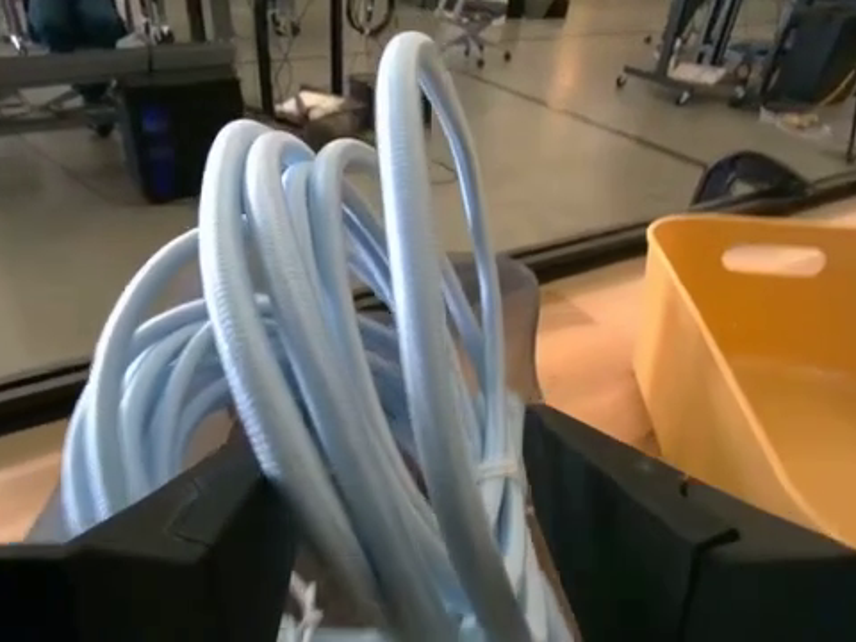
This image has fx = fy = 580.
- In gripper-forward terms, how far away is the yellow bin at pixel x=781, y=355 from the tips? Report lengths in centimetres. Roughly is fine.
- The yellow bin is 19 cm ahead.
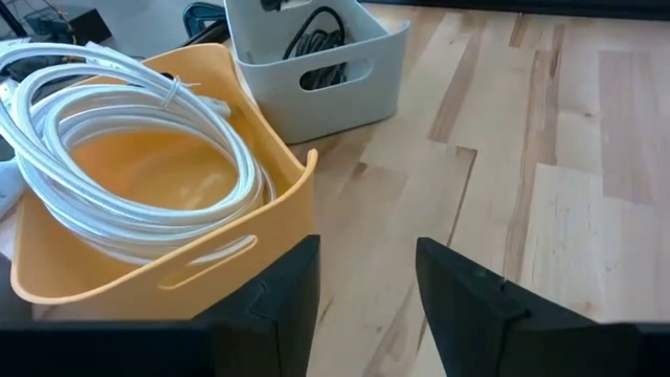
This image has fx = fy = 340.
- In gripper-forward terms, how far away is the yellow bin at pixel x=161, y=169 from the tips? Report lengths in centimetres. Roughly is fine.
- The yellow bin is 19 cm ahead.
